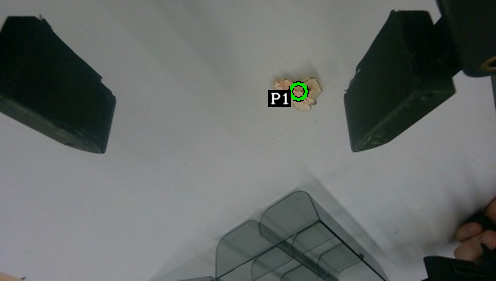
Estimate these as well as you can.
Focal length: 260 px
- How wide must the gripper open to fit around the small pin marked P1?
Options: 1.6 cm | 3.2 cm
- 3.2 cm
